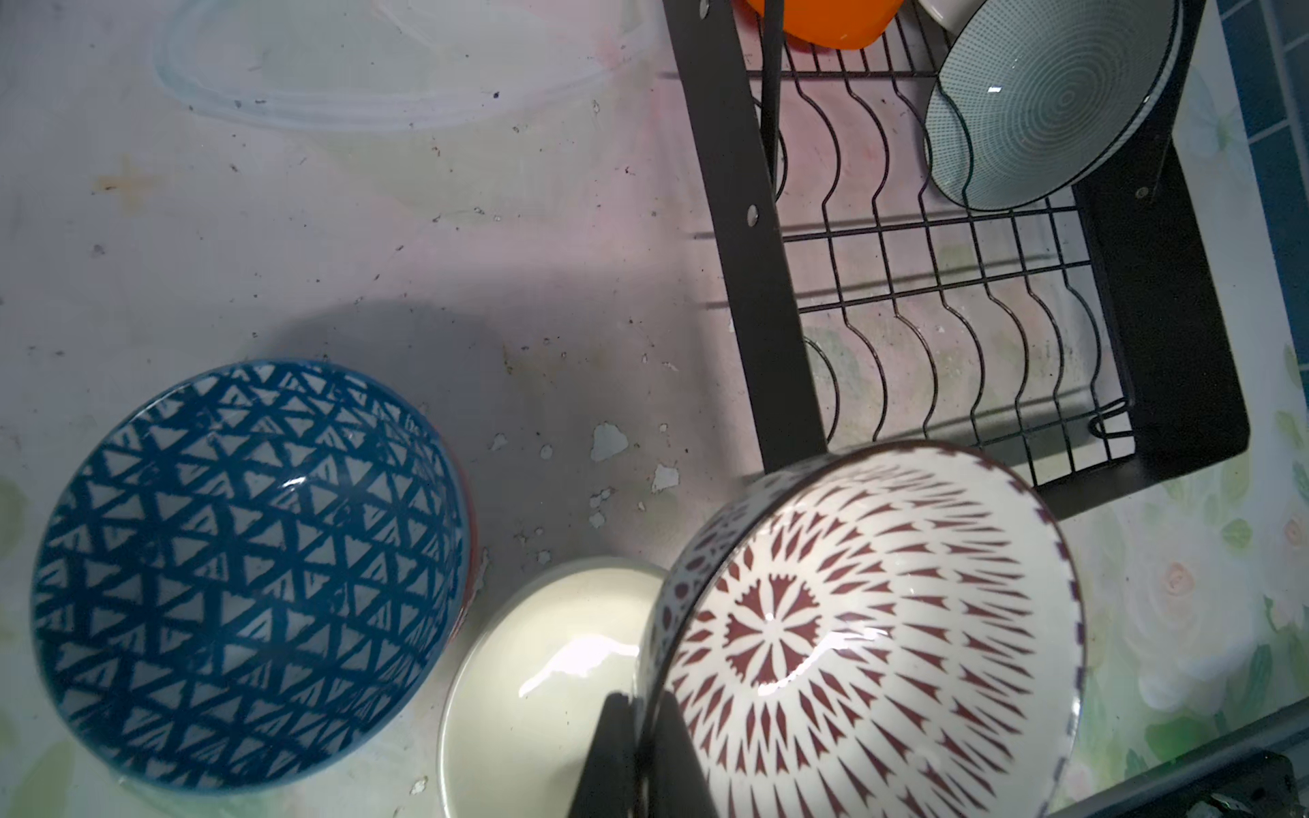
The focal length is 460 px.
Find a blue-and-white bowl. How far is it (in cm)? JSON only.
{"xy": [240, 575], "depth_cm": 16.9}
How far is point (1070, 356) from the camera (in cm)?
32.0
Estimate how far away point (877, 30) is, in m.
0.265
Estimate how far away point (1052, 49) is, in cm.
24.3
